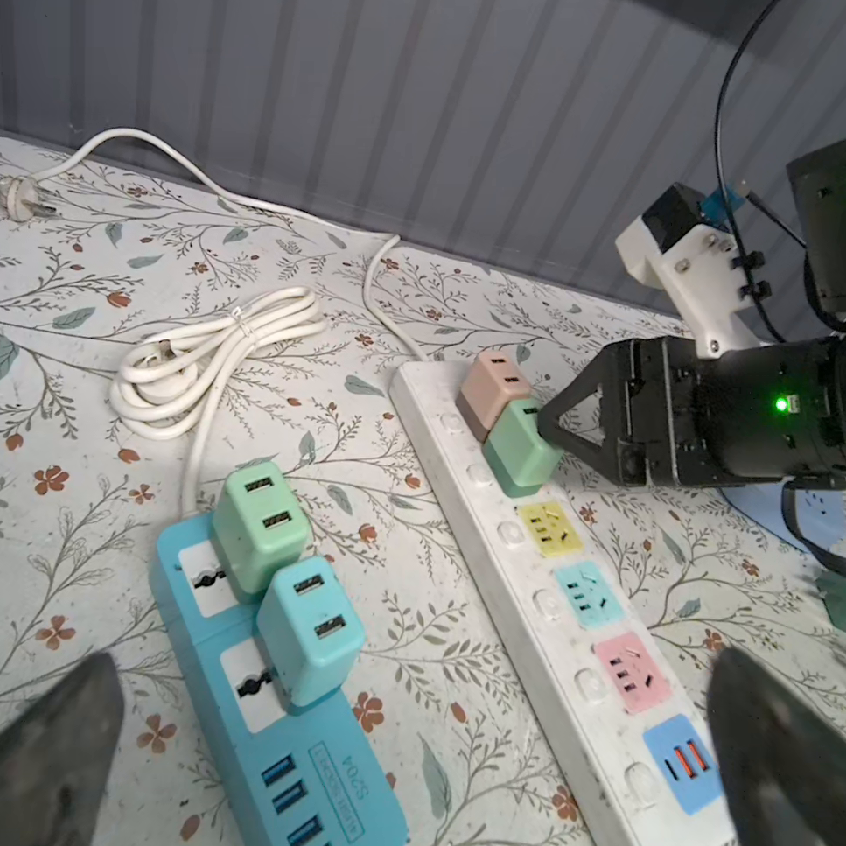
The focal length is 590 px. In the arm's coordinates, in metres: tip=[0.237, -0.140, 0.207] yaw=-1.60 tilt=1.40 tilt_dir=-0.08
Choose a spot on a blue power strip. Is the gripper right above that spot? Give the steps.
Blue power strip: at (298, 776)
Where the gripper would land: below the image
Error right in the image ≈ 0.014 m
Error up in the image ≈ 0.046 m
Image right, in the arm's axes = (cos(yaw), sin(yaw)) = (cos(-1.60), sin(-1.60)) = (-0.029, -1.000)
Image up, in the arm's axes = (-sin(yaw), cos(yaw)) = (1.000, -0.029)
Move = error right · image right + error up · image up = 0.014 · (-0.029, -1.000) + 0.046 · (1.000, -0.029) = (0.046, -0.015) m
Target = tip + move = (0.237, -0.140) + (0.046, -0.015) = (0.283, -0.155) m
Length of the move = √(0.046² + (-0.015)²) = 0.048 m
Lined up (within 0.02 m)? 0.048 ≥ 0.02, so no
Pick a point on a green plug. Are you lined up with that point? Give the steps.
Green plug: at (513, 450)
Where the gripper would land: below the image
Error right in the image ≈ 0.118 m
Error up in the image ≈ 0.215 m
Image right, in the arm's axes = (cos(yaw), sin(yaw)) = (cos(-1.60), sin(-1.60)) = (-0.029, -1.000)
Image up, in the arm's axes = (-sin(yaw), cos(yaw)) = (1.000, -0.029)
Move = error right · image right + error up · image up = 0.118 · (-0.029, -1.000) + 0.215 · (1.000, -0.029) = (0.212, -0.124) m
Target = tip + move = (0.237, -0.140) + (0.212, -0.124) = (0.449, -0.264) m
Length of the move = √(0.212² + (-0.124)²) = 0.246 m
Lined up (within 0.02 m)? 0.246 ≥ 0.02, so no
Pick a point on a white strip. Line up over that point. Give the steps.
White strip: at (534, 622)
Where the gripper would land: below the image
Error right in the image ≈ 0.129 m
Error up in the image ≈ 0.125 m
Image right, in the arm's axes = (cos(yaw), sin(yaw)) = (cos(-1.60), sin(-1.60)) = (-0.029, -1.000)
Image up, in the arm's axes = (-sin(yaw), cos(yaw)) = (1.000, -0.029)
Move = error right · image right + error up · image up = 0.129 · (-0.029, -1.000) + 0.125 · (1.000, -0.029) = (0.121, -0.133) m
Target = tip + move = (0.237, -0.140) + (0.121, -0.133) = (0.358, -0.273) m
Length of the move = √(0.121² + (-0.133)²) = 0.180 m
Lined up before moving (within 0.02 m)? 0.180 ≥ 0.02, so no
